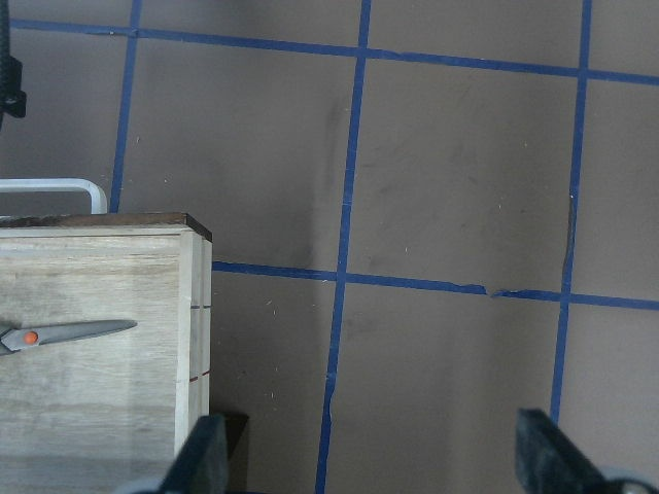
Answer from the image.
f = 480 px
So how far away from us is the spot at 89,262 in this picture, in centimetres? Its depth is about 39.7 cm.
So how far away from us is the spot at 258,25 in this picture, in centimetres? Its depth is about 50.5 cm.
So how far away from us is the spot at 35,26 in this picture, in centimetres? Its depth is about 50.4 cm.
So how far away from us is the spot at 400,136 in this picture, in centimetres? Its depth is about 50.6 cm.
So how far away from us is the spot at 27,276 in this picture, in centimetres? Its depth is about 39.4 cm.
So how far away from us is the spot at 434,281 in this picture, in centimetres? Its depth is about 50.6 cm.
